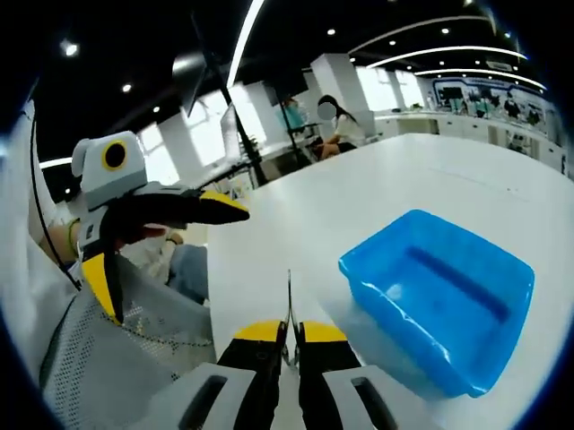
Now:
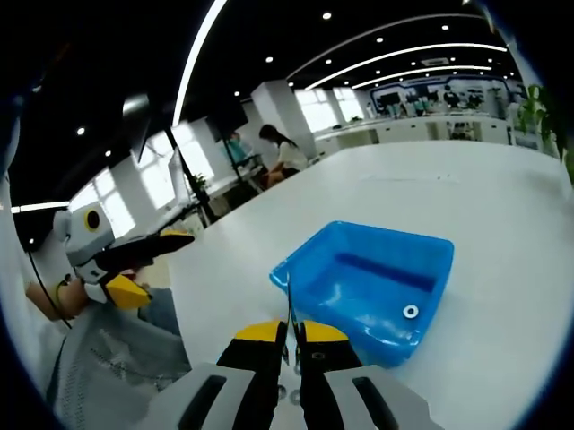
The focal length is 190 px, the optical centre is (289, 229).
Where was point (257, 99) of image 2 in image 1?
[317, 70]
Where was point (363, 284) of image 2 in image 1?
[435, 291]
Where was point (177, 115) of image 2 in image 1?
[232, 75]
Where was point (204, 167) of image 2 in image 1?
[257, 130]
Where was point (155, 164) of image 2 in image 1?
[206, 122]
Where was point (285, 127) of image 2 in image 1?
[345, 101]
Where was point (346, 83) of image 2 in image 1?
[409, 68]
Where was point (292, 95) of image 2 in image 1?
[354, 71]
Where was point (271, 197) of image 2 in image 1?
[326, 169]
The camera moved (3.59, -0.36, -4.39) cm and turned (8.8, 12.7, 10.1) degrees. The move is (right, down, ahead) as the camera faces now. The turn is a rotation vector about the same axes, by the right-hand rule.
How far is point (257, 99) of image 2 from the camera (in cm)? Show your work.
In image 1: (317, 70)
Lens distortion: too large to triangulate
Depth by eye ≈ 359.4 cm
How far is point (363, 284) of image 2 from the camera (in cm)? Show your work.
In image 1: (435, 291)
Lens distortion: too large to triangulate
Depth by eye ≈ 20.5 cm
